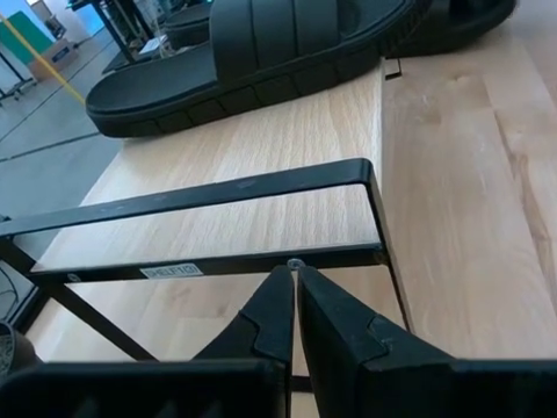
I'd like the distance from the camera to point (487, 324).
~0.243 meters
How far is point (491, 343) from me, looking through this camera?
~0.235 meters
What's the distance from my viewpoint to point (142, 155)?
~0.261 meters
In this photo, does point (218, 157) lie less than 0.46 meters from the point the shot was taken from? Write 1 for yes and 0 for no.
1
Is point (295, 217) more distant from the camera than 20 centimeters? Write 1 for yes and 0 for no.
0
